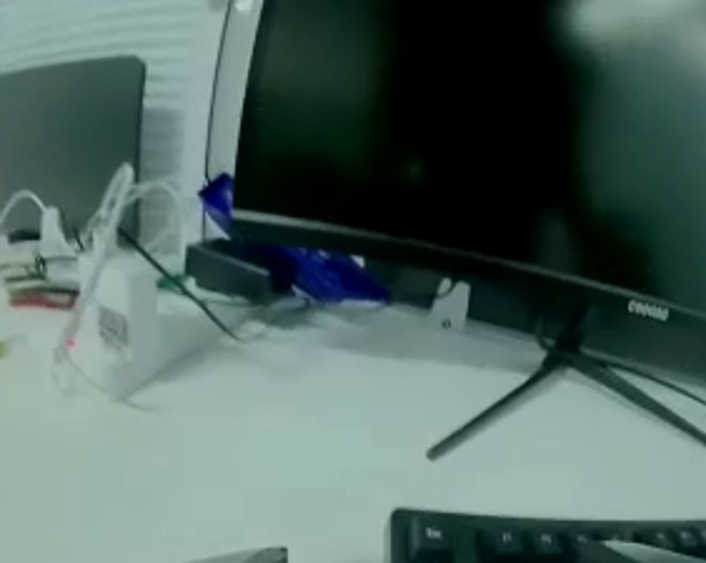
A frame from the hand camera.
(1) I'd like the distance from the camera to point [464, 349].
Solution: Approx. 36.5 centimetres
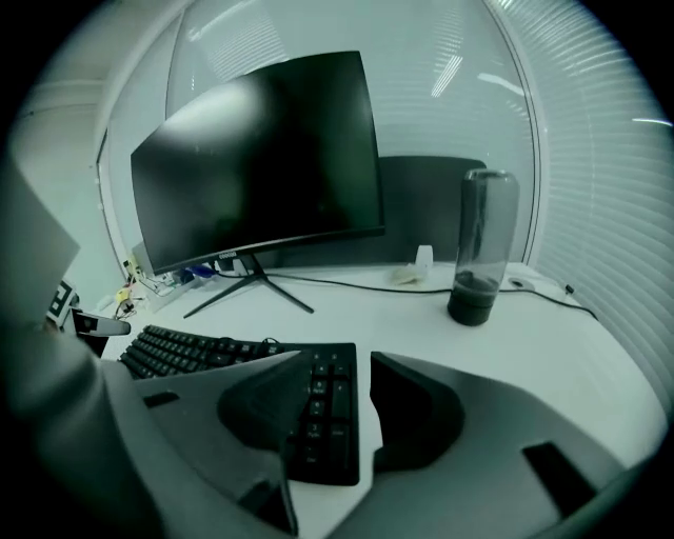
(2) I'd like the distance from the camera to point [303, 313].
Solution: Approx. 26.9 centimetres
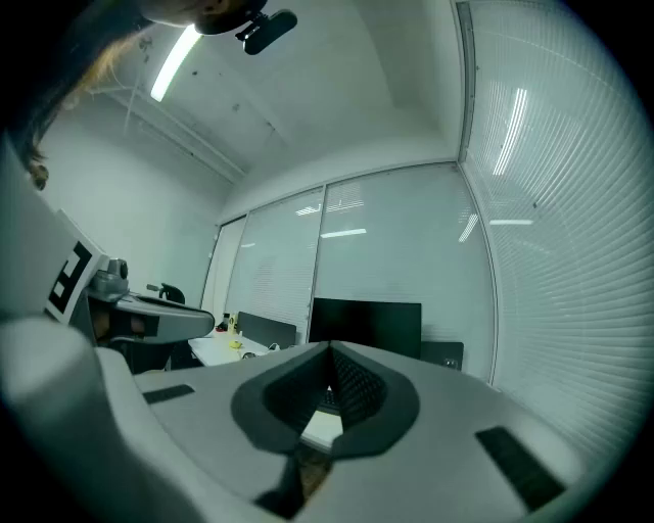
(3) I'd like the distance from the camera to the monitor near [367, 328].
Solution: Approx. 76.7 centimetres
